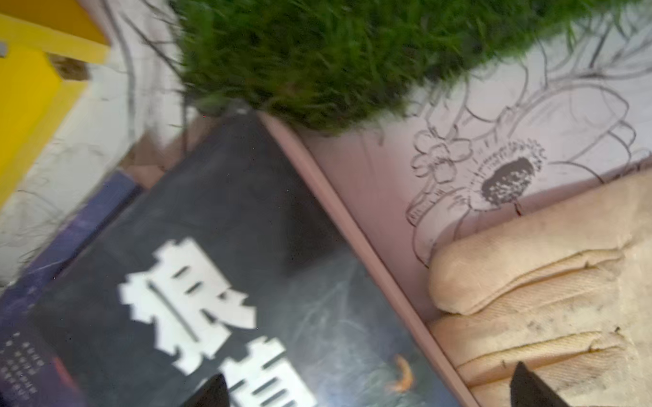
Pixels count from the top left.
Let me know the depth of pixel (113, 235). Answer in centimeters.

Maybe 14.2 centimeters.

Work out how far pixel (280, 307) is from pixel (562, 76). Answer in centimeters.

roughly 14.1 centimeters

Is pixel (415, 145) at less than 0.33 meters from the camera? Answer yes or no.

yes

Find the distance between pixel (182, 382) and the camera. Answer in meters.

0.149 meters, roughly.

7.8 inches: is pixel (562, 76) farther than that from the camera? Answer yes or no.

no

